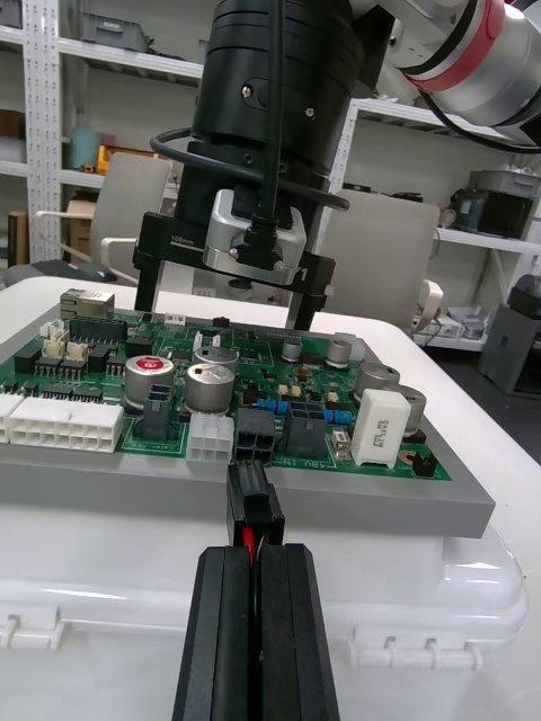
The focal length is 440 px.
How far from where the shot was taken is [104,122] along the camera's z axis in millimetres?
2478

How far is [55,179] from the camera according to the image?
2200mm

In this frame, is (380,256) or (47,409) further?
(380,256)

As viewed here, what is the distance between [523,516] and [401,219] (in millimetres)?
1569

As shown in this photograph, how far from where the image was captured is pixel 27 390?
0.565 feet

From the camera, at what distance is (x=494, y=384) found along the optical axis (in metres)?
2.615

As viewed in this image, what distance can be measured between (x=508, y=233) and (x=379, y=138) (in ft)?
3.238

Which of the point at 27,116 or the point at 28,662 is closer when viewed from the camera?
the point at 28,662

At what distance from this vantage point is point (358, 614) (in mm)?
156

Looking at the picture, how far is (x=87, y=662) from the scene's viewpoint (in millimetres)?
174

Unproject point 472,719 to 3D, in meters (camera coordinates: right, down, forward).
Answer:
(0.103, 0.181, 0.220)

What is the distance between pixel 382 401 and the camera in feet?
0.491

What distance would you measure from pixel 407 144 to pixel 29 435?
10.087ft

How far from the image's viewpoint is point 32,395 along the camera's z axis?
0.171 m

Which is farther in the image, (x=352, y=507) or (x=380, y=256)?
(x=380, y=256)

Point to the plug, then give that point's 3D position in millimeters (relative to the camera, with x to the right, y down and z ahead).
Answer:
(255, 513), at (-3, 40, 113)

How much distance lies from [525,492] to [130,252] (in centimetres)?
150.6

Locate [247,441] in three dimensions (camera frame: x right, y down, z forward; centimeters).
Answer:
(-0.6, 2.7, 14.8)
